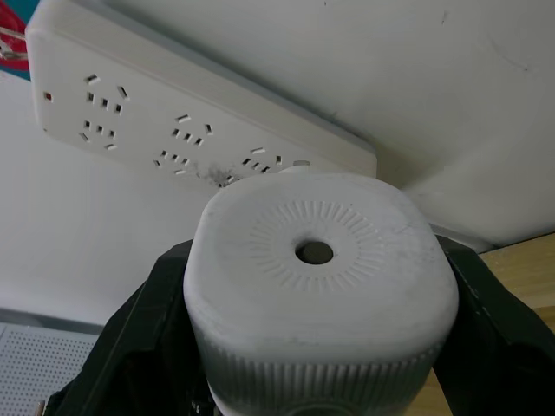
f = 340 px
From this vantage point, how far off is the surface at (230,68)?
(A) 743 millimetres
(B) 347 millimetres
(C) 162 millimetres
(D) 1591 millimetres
C
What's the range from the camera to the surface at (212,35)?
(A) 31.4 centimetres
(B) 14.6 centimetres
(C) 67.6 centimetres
B
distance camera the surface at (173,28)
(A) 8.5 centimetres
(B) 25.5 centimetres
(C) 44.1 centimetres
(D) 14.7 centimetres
D
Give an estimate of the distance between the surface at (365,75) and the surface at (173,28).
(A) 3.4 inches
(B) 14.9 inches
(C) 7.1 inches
A
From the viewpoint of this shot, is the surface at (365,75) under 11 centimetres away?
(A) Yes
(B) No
B
